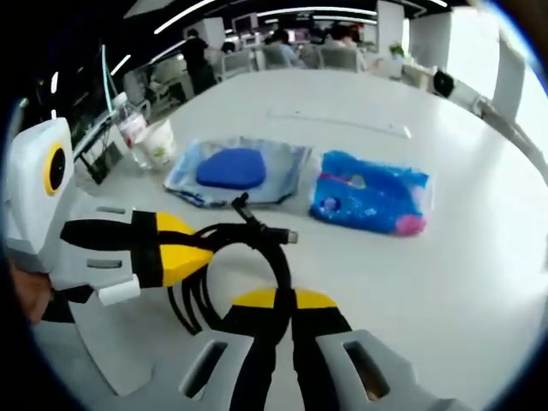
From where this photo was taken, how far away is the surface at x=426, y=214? approximately 0.170 m
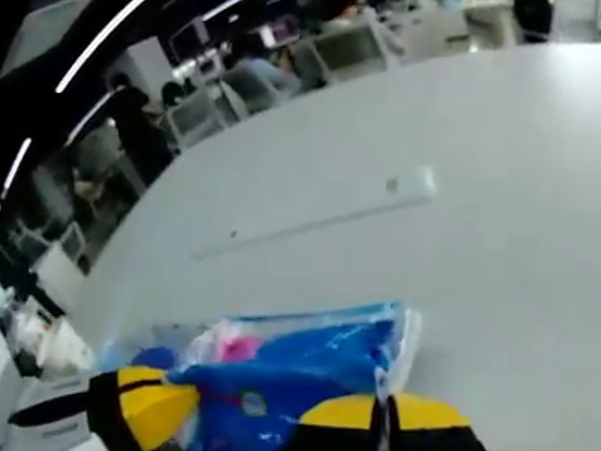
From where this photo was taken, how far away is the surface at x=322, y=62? approximately 1.835 m
